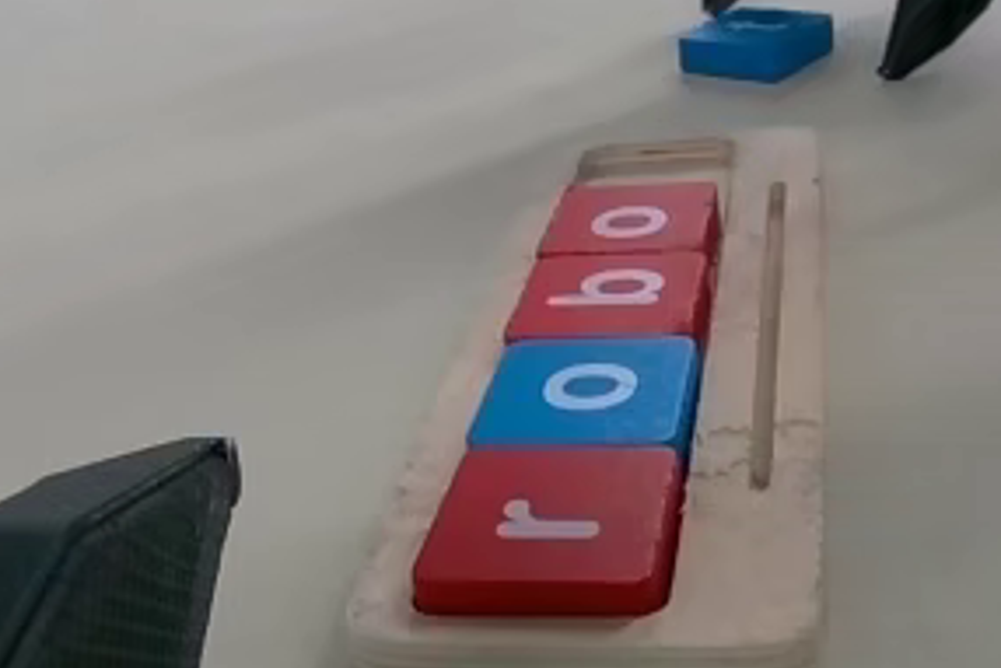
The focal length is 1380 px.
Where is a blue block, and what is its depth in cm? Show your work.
Position in the image: (586, 393)
Opposite edges: (488, 390), (695, 393)
Span in the image = √((695 - 488)² + (393 - 390)²) = 207 px
Real span ≈ 3.3 cm
Depth = focal length · real span / span in the image = 1380 · 3.3 / 207 = 22.0 cm
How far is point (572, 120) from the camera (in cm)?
34.3
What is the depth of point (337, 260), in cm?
29.0
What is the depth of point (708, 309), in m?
0.24
